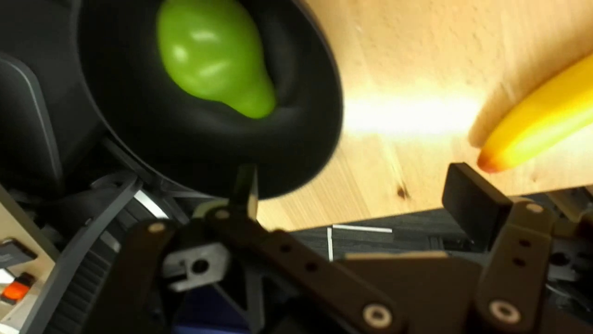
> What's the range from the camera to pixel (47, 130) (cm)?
97.2 cm
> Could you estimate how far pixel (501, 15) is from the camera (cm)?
21.0 cm
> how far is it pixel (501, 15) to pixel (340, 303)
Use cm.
21.8 cm
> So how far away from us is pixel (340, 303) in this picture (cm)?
7.2 cm
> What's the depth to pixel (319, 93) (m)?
0.239 m
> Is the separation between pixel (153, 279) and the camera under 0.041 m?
No
